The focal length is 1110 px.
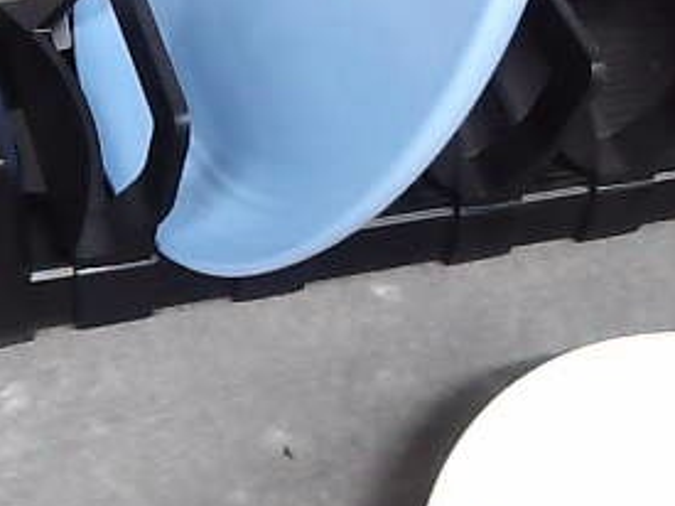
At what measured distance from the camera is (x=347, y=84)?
0.990ft

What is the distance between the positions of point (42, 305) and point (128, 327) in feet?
0.09

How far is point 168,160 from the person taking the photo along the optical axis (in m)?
0.30

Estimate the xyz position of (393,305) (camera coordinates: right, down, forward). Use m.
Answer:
(0.018, 0.017, 0.367)

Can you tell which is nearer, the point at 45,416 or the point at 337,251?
the point at 45,416

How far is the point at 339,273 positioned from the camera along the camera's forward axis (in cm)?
36.6

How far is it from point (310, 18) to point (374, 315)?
98 mm

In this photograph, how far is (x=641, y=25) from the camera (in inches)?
17.04

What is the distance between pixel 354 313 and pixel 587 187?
90mm

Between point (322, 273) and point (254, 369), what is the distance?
0.04 meters

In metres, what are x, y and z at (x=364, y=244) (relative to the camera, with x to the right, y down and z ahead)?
(0.009, -0.003, 0.359)

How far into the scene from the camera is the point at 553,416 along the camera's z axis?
333 millimetres

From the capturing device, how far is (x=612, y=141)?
0.39 meters

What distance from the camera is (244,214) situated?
316mm

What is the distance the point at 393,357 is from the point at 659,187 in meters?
0.12

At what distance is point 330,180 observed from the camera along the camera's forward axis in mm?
292

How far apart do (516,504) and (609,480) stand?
0.119 feet

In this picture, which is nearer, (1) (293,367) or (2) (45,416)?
(2) (45,416)

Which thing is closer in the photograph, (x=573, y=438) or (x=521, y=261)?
(x=573, y=438)

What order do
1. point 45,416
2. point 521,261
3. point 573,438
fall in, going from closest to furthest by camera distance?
1. point 45,416
2. point 573,438
3. point 521,261

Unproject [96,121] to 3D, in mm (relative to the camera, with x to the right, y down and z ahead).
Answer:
(-77, -42, 355)

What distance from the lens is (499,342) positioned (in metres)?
0.37

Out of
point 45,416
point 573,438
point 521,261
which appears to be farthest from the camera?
point 521,261
